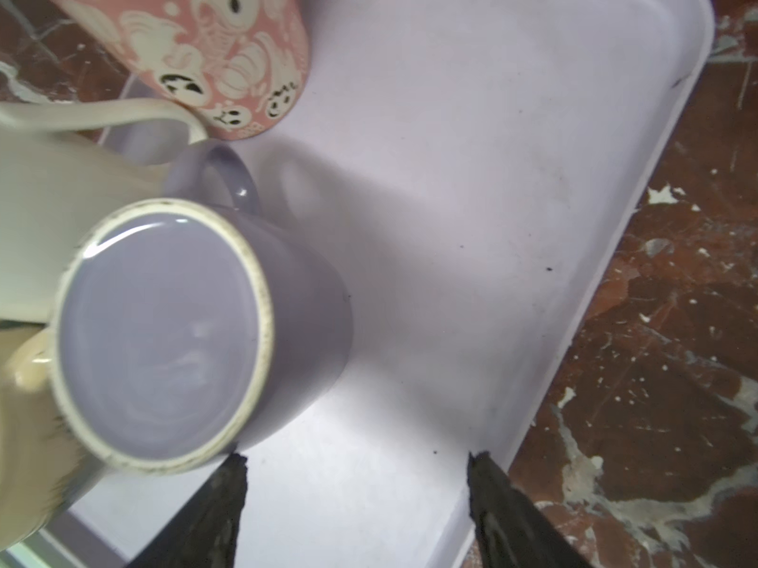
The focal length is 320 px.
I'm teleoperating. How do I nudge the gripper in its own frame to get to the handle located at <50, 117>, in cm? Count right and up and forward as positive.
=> (-10.6, +8.7, +6.7)
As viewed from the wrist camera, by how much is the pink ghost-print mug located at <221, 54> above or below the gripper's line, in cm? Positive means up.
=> +10.8
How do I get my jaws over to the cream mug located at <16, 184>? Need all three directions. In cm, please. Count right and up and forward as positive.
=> (-10.6, +6.9, +4.4)
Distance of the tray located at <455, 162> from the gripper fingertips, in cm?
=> 14.2
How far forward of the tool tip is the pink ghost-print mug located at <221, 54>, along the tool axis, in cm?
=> 9.9
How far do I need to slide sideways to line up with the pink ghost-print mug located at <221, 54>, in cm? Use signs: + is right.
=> -5.3
